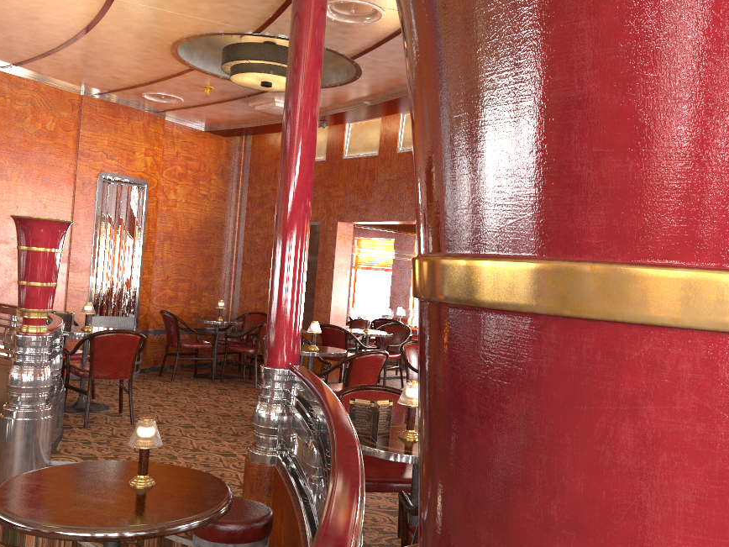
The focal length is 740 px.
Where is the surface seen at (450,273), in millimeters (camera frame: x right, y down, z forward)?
(38, 0, 326)

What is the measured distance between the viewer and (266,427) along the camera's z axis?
420 centimetres

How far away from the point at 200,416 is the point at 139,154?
11.8ft

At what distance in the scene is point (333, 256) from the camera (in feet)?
30.5

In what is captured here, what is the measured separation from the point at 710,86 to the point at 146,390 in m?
8.25

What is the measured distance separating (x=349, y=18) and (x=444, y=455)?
5.31 meters

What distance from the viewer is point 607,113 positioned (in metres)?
0.27

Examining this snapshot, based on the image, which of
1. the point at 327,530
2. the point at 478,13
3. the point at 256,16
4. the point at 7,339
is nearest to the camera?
the point at 478,13

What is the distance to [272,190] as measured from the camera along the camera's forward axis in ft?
33.5

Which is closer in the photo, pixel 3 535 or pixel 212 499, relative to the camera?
pixel 212 499

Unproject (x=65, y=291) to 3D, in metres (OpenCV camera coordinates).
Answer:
(-3.30, 0.19, 8.25)

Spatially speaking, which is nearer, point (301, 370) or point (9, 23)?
point (301, 370)

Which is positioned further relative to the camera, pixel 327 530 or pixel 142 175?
pixel 142 175

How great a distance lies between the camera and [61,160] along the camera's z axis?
811 centimetres

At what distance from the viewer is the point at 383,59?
6155mm

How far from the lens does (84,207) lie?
27.3 ft

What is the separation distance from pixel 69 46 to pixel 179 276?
12.3 feet

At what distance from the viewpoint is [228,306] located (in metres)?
10.6

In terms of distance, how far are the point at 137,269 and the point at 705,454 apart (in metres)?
9.21

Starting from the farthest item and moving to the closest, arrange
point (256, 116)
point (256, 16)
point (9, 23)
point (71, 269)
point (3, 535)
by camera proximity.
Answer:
point (256, 116), point (71, 269), point (9, 23), point (256, 16), point (3, 535)

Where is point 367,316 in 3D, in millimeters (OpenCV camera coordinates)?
(37, 532, 9243)

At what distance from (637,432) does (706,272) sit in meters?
0.06

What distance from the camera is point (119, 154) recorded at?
8626 mm
